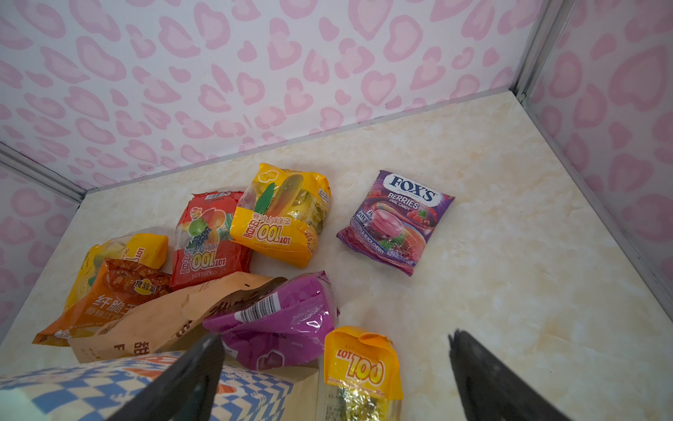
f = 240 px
Q1. i'm wondering: would 100 millimetres forward leave the fingertips short of the yellow snack at (x=358, y=372)? Write 1 for yes and 0 for no.
A1. 0

Q2. Is the beige packet at (x=164, y=316) to the right of the yellow snack at (x=358, y=372) or to the left of it, in the image?
A2. Left.

Q3. Using the yellow snack at (x=358, y=372) as the baseline, is the beige packet at (x=164, y=316) farther from the camera or closer to it?
A3. Farther.

